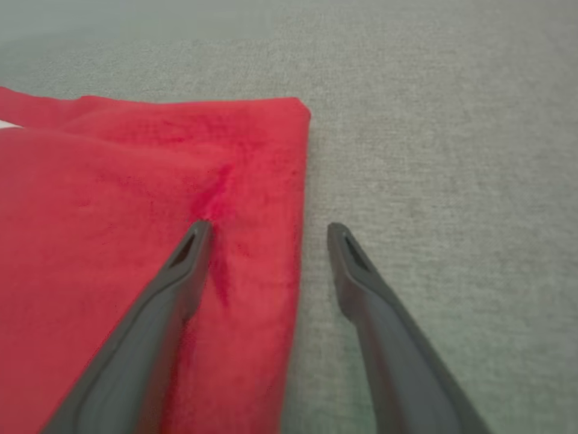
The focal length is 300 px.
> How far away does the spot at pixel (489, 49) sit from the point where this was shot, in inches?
Approximately 6.5 inches
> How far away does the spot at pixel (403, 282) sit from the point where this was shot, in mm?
Approximately 98 millimetres
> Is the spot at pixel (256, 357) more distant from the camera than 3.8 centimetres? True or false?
True
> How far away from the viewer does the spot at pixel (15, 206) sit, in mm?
Approximately 111 millimetres
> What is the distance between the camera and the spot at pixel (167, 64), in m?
Approximately 0.197 metres
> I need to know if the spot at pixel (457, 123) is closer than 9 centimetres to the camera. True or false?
False
